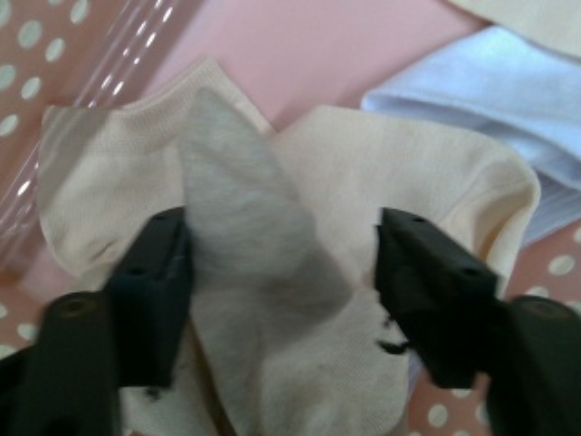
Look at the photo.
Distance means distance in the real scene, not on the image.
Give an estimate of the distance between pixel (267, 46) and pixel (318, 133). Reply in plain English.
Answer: As the crow flies, pixel (267, 46) to pixel (318, 133) is 4.3 cm.
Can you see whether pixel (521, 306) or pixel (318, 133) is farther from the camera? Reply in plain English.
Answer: Between pixel (521, 306) and pixel (318, 133), the more distant from the lens is pixel (318, 133).
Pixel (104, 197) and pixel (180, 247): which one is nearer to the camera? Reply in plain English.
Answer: From the camera's viewpoint, the closer of pixel (104, 197) and pixel (180, 247) is pixel (180, 247).
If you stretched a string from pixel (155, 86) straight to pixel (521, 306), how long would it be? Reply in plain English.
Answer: A string stretched from pixel (155, 86) to pixel (521, 306) would measure 13.7 cm.
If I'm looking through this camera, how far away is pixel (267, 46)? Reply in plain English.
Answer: The scene depth at pixel (267, 46) is 15.2 cm.
